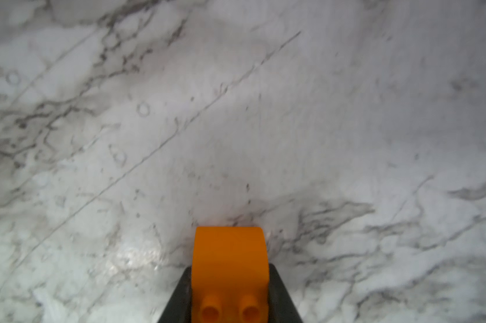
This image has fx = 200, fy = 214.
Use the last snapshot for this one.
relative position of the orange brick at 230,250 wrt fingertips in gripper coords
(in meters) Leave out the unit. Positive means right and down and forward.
[+0.001, -0.024, -0.004]
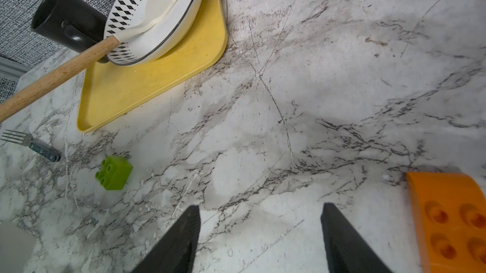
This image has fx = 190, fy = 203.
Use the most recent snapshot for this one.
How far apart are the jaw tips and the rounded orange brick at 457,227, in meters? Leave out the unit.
0.113
